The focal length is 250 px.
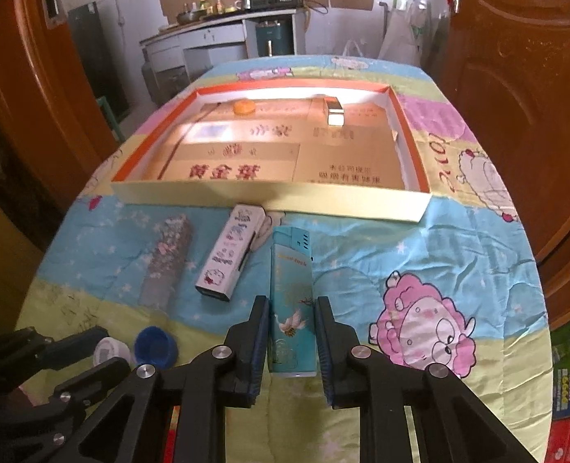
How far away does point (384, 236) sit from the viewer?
181 millimetres

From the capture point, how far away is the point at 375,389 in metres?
0.059

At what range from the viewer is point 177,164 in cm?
25.9

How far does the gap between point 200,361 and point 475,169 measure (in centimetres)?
31.3

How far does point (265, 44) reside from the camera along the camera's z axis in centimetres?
139.4

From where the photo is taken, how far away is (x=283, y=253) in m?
0.138

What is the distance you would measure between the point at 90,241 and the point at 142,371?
0.220m

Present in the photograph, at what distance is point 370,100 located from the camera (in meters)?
0.310

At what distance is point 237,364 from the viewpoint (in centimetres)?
7.5

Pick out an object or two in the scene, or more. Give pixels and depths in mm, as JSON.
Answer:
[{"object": "orange-rimmed tray", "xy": [271, 196], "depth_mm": 194}, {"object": "teal lighter", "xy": [291, 300], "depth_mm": 122}, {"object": "cartoon-printed white box", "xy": [230, 257], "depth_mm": 173}]

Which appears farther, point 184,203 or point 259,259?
point 184,203

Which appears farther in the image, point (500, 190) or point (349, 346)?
point (500, 190)

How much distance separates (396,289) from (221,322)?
119mm

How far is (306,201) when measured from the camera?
192mm

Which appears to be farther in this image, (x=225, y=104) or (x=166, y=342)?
(x=225, y=104)

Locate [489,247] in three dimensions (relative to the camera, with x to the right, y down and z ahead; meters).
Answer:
(0.175, 0.013, 0.165)

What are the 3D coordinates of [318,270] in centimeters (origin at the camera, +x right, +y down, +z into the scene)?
(2.3, 2.7, 17.0)

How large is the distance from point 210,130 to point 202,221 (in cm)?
13.9
